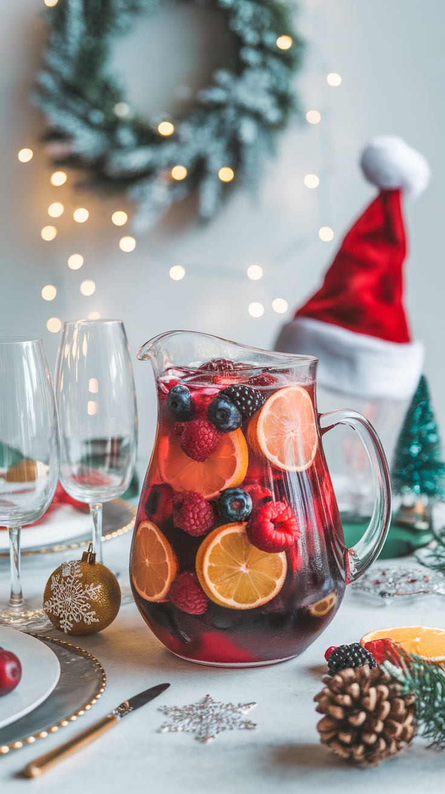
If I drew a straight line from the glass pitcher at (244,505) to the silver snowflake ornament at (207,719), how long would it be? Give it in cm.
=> 13.4 cm.
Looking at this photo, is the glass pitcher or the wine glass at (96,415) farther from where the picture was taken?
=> The wine glass.
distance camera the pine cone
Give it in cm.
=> 60.4 cm.
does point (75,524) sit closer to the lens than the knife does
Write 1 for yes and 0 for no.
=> 0
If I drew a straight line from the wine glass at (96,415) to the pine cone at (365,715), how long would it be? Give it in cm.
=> 34.7 cm.
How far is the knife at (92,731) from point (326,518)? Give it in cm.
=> 21.2 cm.
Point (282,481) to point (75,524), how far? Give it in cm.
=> 32.4 cm.
